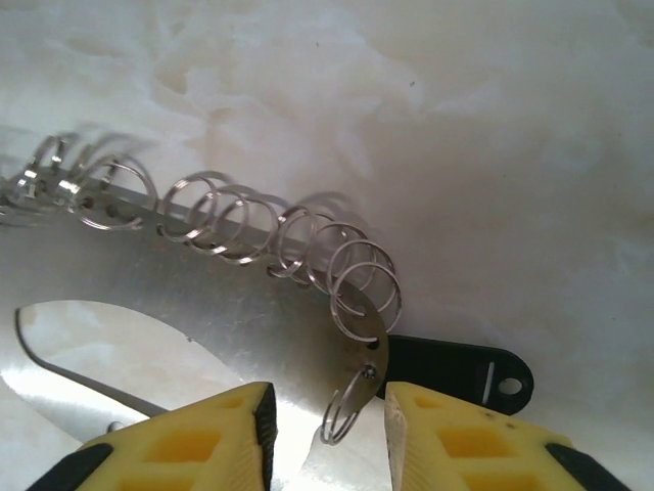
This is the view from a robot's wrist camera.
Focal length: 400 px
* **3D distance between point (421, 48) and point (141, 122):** 3.8 in
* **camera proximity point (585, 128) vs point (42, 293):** Point (585, 128)
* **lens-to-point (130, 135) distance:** 5.5 in
